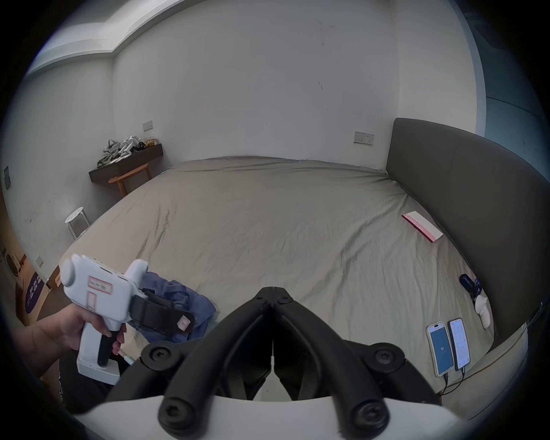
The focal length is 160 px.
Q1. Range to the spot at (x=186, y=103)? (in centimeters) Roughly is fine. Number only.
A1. 111

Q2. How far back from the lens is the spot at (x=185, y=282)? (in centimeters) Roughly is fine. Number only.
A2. 38

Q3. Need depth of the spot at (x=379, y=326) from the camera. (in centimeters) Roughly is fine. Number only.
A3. 27

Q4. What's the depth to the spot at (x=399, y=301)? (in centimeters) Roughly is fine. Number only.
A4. 31

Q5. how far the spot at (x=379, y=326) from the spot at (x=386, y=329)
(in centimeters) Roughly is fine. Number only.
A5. 2

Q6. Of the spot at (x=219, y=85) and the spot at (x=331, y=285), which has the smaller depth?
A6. spot at (x=331, y=285)

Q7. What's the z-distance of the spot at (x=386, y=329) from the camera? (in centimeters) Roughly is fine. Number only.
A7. 26

